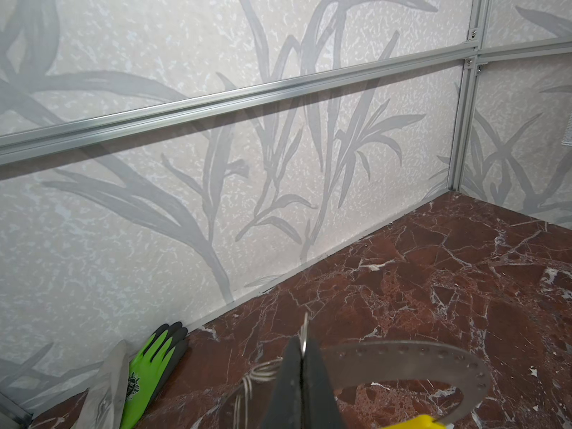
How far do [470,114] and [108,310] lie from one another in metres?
1.03

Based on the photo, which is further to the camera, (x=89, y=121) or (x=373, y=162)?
(x=373, y=162)

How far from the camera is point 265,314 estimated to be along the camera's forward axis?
20.15 inches

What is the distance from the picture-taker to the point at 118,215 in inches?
16.89

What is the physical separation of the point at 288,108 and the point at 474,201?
624 millimetres

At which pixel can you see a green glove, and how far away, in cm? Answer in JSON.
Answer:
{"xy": [152, 367], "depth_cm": 44.7}

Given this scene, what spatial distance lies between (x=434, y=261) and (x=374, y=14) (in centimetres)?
52.4

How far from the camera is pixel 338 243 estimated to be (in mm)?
677

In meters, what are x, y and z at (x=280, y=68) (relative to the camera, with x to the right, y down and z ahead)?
(-0.009, -0.259, 0.458)

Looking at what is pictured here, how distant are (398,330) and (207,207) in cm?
41.8

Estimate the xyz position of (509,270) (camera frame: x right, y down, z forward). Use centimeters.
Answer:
(46.9, 10.9, 46.8)

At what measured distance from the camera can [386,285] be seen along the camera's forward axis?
0.51 metres

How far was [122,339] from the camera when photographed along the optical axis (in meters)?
0.50

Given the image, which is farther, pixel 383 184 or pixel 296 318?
pixel 383 184

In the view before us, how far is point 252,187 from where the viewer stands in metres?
0.52

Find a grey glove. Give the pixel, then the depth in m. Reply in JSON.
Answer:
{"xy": [107, 390], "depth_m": 0.425}

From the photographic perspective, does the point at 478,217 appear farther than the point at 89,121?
Yes

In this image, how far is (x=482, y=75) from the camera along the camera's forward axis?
0.64 meters

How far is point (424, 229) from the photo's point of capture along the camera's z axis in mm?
630
